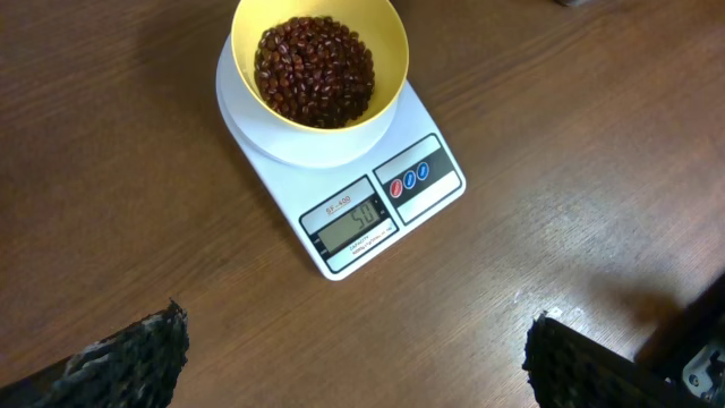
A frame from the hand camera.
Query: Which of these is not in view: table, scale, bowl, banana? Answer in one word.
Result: Banana
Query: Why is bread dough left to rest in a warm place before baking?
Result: So the yeast makes it rise
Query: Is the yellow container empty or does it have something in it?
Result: The yellow container has small dark reddish-brown beans in it.
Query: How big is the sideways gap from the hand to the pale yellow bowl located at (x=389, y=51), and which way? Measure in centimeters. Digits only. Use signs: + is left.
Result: -2.0
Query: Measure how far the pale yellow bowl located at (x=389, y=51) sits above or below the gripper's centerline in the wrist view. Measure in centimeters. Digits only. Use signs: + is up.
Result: 5.4
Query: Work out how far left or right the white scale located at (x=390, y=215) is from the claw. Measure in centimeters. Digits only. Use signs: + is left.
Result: -2.3
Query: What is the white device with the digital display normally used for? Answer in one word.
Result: Weighing
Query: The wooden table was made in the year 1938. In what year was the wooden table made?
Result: The wooden table was made in 1938.
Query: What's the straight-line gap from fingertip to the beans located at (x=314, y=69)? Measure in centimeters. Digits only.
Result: 23.0
